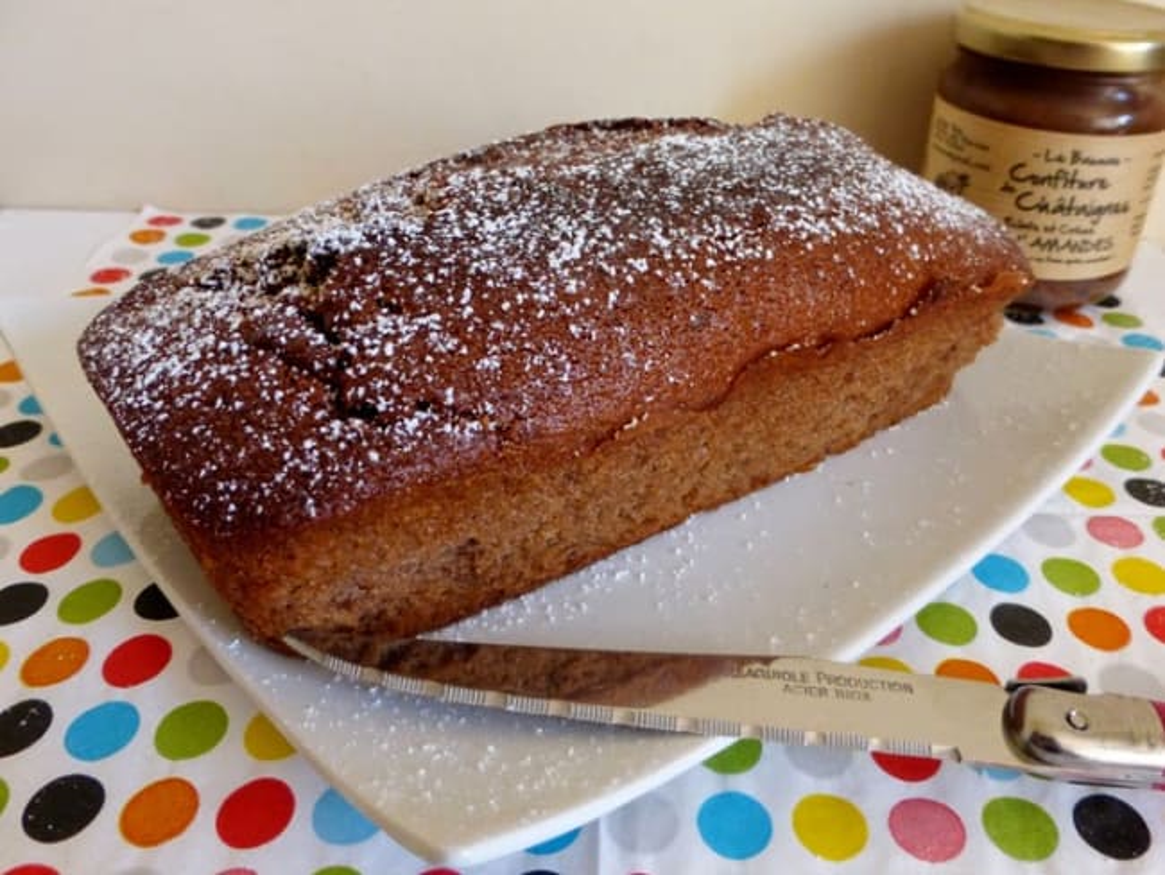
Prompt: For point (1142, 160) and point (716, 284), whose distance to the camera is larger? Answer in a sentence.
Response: Point (1142, 160) is further.

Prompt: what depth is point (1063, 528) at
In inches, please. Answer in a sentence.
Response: It's roughly 16.8 inches from the lens.

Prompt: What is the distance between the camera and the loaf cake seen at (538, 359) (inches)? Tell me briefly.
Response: About 14.6 inches from the camera.

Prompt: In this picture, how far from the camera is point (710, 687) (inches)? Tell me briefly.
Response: 13.6 inches.

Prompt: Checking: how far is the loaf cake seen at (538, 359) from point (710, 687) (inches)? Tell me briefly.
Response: 3.5 inches

